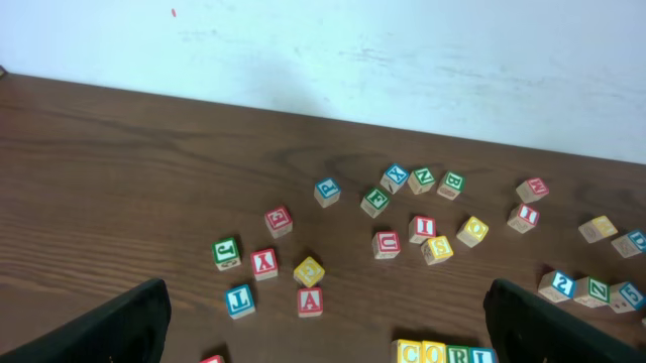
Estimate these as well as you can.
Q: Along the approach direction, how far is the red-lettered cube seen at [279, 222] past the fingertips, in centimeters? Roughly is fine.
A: 32
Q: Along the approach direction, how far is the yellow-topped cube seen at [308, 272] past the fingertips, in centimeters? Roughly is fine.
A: 26
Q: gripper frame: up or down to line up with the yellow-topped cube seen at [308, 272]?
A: down
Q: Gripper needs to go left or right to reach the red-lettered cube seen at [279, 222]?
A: left
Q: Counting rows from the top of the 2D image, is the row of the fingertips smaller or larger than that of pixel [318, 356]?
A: smaller
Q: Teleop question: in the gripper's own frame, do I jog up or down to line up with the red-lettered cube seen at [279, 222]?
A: down
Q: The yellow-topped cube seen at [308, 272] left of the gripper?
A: yes
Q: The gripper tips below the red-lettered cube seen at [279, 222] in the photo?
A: yes
